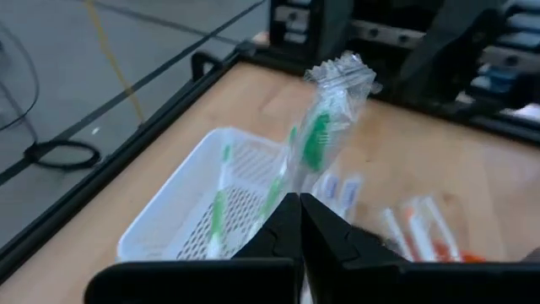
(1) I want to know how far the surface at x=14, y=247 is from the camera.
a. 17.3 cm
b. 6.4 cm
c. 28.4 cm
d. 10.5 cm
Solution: c. 28.4 cm
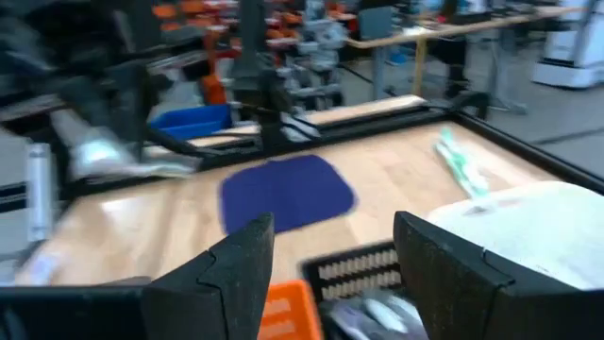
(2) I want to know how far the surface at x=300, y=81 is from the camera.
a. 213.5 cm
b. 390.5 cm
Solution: a. 213.5 cm
